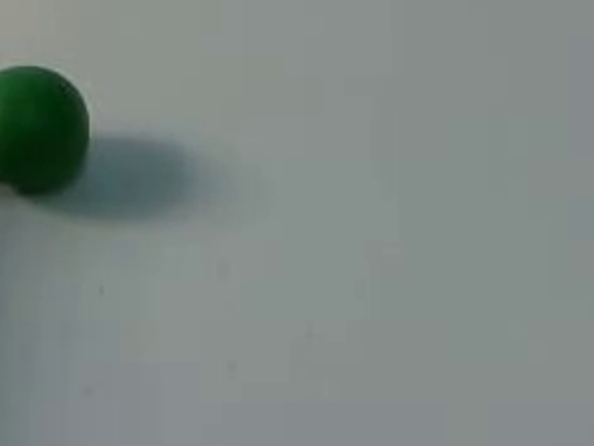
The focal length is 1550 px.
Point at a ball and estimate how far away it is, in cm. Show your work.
Pixel: (29, 113)
Endpoints: (26, 67), (26, 192)
Size in pixels = 192 - 67 = 125 px
True size ~ 4.4 cm
Depth = focal length * true size / size in pixels = 1550 * 4.4 / 125 = 54.6 cm
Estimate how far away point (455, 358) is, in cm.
49.4
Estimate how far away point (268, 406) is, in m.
0.487
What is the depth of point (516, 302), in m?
0.507
